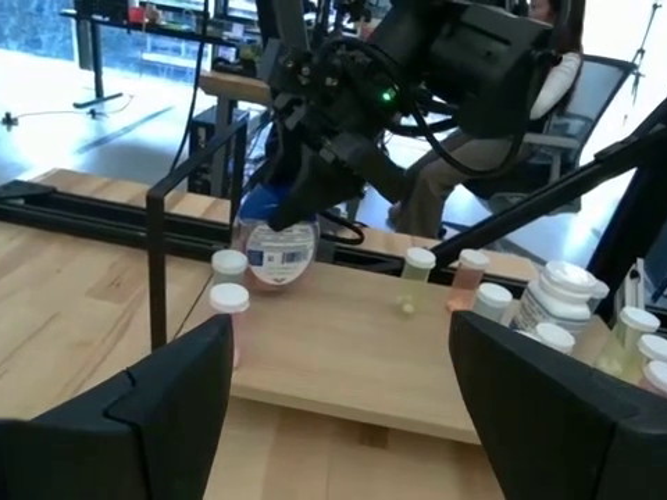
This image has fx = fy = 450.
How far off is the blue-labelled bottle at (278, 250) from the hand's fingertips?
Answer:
About 27 cm straight-line.
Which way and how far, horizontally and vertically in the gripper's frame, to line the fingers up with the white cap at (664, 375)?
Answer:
To center the white cap at (664, 375) on the tool axis, the gripper moves 23 cm right and 12 cm down.
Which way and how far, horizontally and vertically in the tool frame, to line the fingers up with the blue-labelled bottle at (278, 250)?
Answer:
The gripper should go 3 cm left and 7 cm down.
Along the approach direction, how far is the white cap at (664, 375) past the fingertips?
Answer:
16 cm in the pointing direction.
